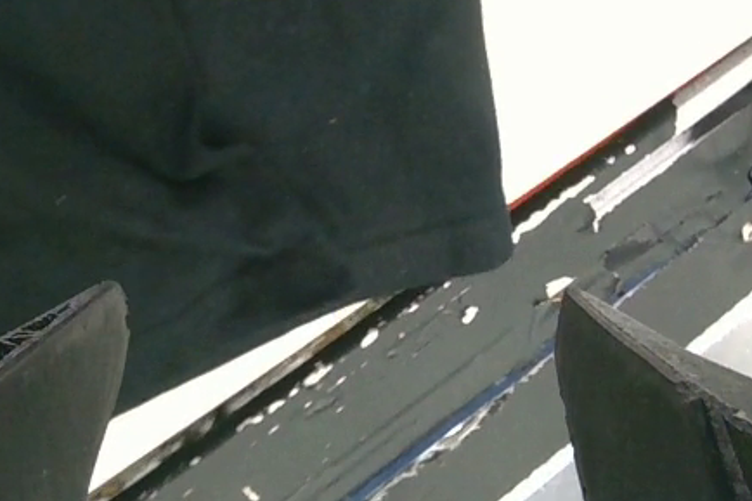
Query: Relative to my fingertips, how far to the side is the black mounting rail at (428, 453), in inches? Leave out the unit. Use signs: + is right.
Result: 1.4
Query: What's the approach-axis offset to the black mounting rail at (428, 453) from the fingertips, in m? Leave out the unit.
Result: 0.035
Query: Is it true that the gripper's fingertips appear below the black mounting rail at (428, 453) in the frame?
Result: no
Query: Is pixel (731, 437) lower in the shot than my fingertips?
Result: yes
